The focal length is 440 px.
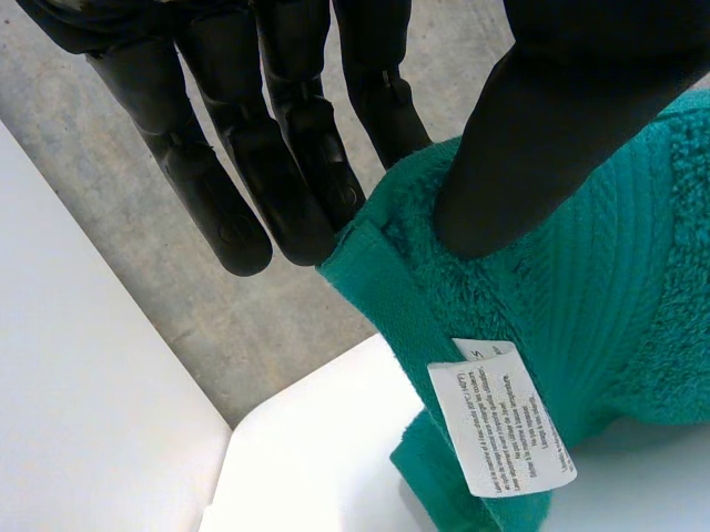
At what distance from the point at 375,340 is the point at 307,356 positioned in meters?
0.101

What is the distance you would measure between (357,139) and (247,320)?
27.9 cm

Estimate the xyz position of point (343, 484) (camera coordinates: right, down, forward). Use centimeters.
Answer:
(-1.1, 18.1, 36.4)

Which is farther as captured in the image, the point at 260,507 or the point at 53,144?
the point at 53,144

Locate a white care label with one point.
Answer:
[499,427]

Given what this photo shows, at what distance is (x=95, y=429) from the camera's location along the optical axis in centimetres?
39.6

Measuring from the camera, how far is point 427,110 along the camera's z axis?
1.828 ft

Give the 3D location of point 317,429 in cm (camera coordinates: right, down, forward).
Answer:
(-4.1, 17.0, 46.1)

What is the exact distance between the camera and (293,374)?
0.605 meters

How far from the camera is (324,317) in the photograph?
592 mm

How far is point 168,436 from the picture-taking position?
0.479 metres

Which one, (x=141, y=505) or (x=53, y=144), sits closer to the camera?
(x=141, y=505)

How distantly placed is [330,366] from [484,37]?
0.465 m

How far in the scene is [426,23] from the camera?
0.535 meters

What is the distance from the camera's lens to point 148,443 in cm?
44.5

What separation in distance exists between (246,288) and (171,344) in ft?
0.414

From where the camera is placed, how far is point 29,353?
0.372 m
